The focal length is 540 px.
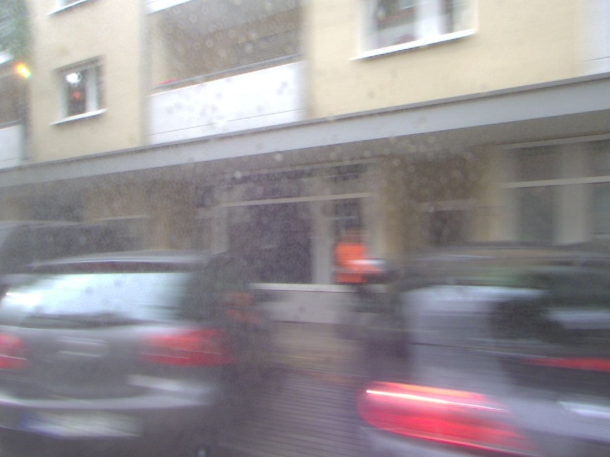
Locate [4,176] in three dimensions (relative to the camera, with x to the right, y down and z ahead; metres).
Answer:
(-7.22, -1.19, 12.89)

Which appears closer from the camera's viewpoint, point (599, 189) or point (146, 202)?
point (599, 189)

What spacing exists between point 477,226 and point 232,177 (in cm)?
493

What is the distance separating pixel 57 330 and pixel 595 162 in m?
7.74

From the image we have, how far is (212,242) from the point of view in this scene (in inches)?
503

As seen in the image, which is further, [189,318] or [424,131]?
[424,131]

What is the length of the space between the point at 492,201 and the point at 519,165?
2.15ft

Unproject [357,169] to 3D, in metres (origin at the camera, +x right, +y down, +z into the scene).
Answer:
(1.04, -1.13, 11.13)

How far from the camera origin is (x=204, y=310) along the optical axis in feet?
11.2

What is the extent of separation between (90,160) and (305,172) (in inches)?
179

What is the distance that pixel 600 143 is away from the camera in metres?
8.33

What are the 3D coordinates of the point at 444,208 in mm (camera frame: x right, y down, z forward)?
(2656, -354, 10551)

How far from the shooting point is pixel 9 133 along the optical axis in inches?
571

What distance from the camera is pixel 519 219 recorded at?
8633 mm

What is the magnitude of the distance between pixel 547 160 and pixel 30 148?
14640 millimetres

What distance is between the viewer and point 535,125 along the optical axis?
7.63 m

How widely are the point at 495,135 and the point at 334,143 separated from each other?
2.39 m

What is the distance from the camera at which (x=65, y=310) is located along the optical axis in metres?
3.81

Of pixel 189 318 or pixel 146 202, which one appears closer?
pixel 189 318

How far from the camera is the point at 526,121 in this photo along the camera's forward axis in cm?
730

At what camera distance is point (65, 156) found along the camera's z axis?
45.7 feet

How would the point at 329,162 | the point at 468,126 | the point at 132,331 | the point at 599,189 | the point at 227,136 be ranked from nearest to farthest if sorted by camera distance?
the point at 132,331
the point at 468,126
the point at 599,189
the point at 227,136
the point at 329,162

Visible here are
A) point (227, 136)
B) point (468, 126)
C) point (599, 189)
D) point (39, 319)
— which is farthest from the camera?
point (227, 136)
